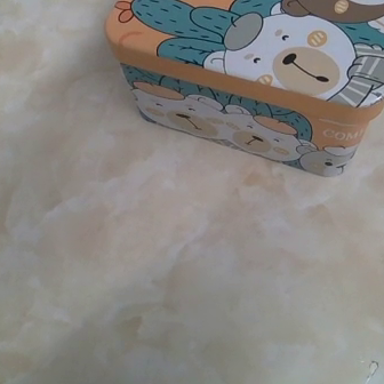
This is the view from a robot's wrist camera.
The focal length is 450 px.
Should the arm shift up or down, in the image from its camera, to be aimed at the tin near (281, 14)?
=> up
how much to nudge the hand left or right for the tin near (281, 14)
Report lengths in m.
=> right 0.043 meters
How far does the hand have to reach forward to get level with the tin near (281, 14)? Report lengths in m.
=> 0.134 meters
